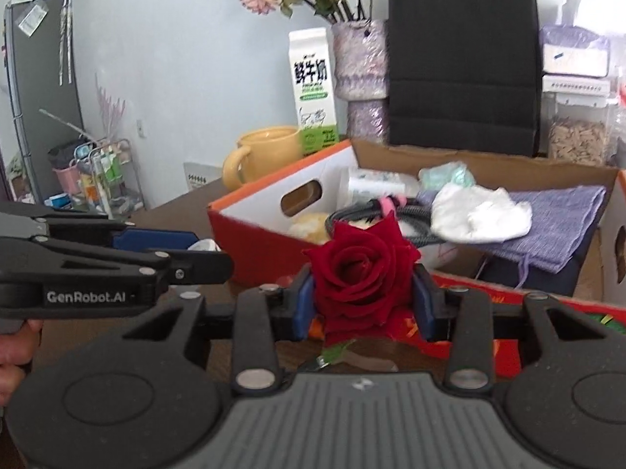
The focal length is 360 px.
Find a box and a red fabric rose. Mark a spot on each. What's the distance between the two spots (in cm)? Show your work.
Box: at (310, 60), depth ≈ 62.3 cm
Red fabric rose: at (362, 272), depth ≈ 12.7 cm
Difference in the image plane ≈ 27.6 cm
Depth difference = 62.3 - 12.7 = 49.6 cm
Total distance = √(difference in the image plane² + depth difference²) = √(27.6² + 49.6²) = 56.8 cm
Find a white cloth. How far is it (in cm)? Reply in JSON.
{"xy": [475, 214], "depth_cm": 23.3}
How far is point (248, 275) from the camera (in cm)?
28.4
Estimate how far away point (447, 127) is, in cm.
58.7
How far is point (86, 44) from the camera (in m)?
1.63
